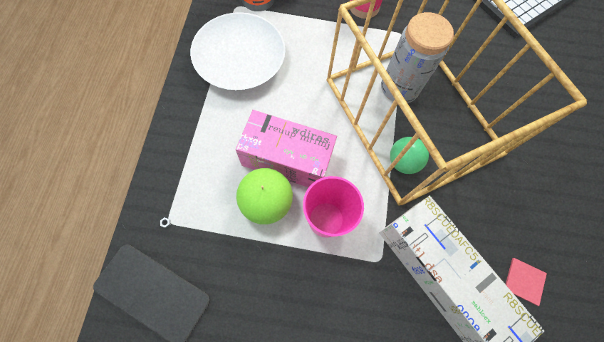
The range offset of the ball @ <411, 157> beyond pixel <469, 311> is 8.2cm.
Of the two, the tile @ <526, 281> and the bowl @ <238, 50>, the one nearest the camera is the tile.
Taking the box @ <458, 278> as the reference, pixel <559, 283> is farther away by 7.0cm.
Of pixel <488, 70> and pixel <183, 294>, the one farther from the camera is pixel <488, 70>.
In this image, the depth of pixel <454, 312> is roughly 42.5cm.
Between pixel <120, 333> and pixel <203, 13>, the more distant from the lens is pixel <203, 13>.
